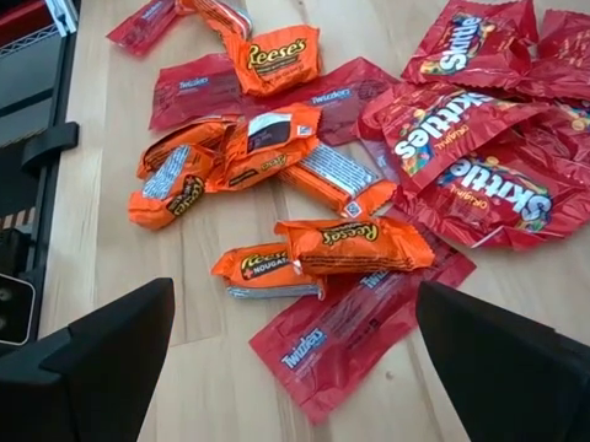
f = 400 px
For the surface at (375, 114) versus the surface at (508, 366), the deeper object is the surface at (375, 114).
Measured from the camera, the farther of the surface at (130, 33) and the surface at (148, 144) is the surface at (130, 33).
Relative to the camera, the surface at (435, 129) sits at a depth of 21.6 cm.
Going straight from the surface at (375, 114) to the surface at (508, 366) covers 19.0 cm.
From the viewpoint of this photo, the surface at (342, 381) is 19.2 cm away.
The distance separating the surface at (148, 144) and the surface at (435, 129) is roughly 20.7 cm.
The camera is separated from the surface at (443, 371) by 9.7 cm.
